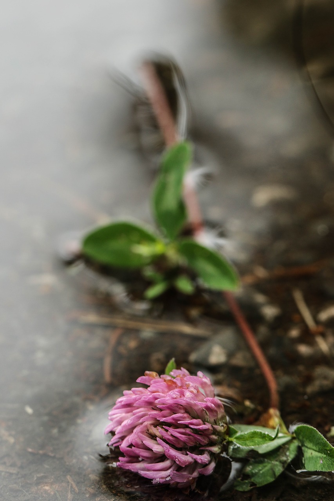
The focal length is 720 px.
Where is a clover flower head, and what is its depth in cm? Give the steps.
Pixel: (169, 428)
Opposite edges: (117, 464), (214, 396)
Apparent size = sqrt((214 - 117)^2 + (464 - 396)^2) = 118 px
Actual size ≈ 2.4 cm
Depth = focal length * actual size / apparent size = 720 * 2.4 / 118 = 14.6 cm
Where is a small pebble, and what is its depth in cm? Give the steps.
Pixel: (271, 194)
Opposite edges: (251, 198), (295, 191)
Apparent size = sqrt((295 - 251)^2 + (198 - 191)^2) = 45 px
Actual size ≈ 1.3 cm
Depth = focal length * actual size / apparent size = 720 * 1.3 / 45 = 20.8 cm
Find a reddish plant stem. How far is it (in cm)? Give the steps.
Pixel: (198, 224)
Opposite edges: (143, 64), (276, 407)
Apparent size = sqrt((276 - 143)^2 + (407 - 64)^2) = 368 px
Actual size ≈ 10.7 cm
Depth = focal length * actual size / apparent size = 720 * 10.7 / 368 = 20.9 cm
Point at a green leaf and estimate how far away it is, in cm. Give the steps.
Pixel: (171, 190)
Opposite edges: (166, 235), (177, 144)
Apparent size = sqrt((177 - 166)^2 + (235 - 144)^2) = 92 px
Actual size ≈ 2.4 cm
Depth = focal length * actual size / apparent size = 720 * 2.4 / 92 = 18.8 cm
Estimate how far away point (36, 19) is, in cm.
25.7
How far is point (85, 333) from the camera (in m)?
0.18
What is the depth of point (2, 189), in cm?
20.7
